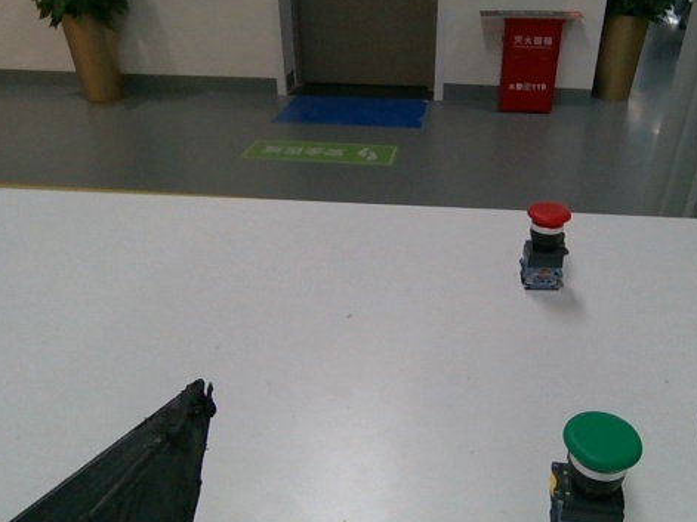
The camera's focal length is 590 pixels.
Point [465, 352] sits forty-six centimetres from the camera.
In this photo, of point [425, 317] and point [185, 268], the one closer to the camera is point [425, 317].
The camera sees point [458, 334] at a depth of forty-eight centimetres.
